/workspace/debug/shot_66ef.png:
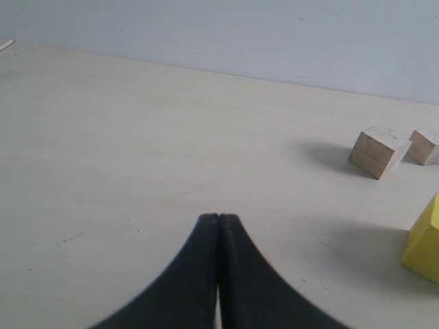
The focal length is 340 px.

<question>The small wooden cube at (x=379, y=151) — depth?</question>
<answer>Around 17.5 inches.</answer>
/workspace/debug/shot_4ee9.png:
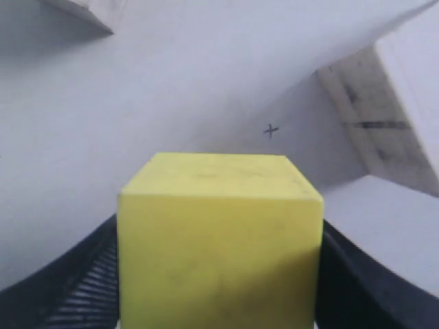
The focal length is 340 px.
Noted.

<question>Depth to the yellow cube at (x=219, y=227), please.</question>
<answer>Around 3.8 inches.</answer>
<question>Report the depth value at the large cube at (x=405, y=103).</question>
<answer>Around 5.8 inches.</answer>
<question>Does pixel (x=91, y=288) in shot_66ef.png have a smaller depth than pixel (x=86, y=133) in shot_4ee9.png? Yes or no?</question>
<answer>No.</answer>
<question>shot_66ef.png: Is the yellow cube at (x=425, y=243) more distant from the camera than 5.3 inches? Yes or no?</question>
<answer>Yes.</answer>
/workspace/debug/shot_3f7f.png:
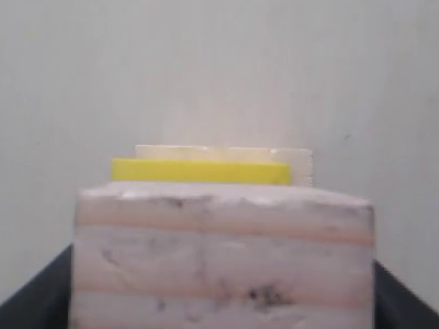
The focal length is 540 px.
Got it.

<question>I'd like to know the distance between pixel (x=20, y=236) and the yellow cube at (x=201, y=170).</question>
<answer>Around 7.2 inches.</answer>
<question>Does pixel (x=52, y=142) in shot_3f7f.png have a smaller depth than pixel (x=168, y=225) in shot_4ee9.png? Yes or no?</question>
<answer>No.</answer>
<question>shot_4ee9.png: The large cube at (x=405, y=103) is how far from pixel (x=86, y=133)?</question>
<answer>Around 7.2 inches.</answer>
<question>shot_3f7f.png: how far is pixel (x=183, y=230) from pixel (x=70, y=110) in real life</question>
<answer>Around 9.9 inches.</answer>
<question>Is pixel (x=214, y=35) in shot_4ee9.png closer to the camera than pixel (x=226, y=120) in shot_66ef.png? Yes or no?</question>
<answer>Yes.</answer>
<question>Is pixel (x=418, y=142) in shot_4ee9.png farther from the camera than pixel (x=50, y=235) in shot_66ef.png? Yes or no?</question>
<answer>No.</answer>
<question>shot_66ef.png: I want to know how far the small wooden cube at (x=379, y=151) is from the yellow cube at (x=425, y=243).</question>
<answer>Around 6.0 inches.</answer>
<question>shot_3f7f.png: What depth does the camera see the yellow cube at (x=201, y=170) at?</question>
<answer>Around 7.0 inches.</answer>
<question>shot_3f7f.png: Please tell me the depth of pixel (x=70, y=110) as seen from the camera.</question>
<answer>Around 12.6 inches.</answer>
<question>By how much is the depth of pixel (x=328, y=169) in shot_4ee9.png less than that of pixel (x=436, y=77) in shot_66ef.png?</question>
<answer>17.1 inches.</answer>
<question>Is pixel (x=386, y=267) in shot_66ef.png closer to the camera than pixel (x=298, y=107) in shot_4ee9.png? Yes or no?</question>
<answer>No.</answer>
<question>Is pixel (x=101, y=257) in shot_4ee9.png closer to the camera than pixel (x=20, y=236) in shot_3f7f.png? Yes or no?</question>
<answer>Yes.</answer>
